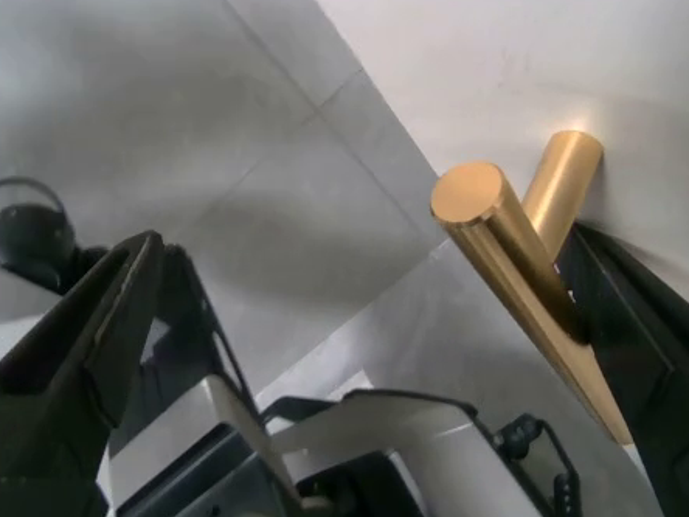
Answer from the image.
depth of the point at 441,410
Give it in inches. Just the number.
25.5
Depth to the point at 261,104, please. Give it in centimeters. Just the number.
64.4
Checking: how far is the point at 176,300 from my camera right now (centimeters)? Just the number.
55.8
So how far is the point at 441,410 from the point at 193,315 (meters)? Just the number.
0.330
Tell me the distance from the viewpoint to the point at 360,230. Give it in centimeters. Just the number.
85.2
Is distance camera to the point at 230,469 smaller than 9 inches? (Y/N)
N.
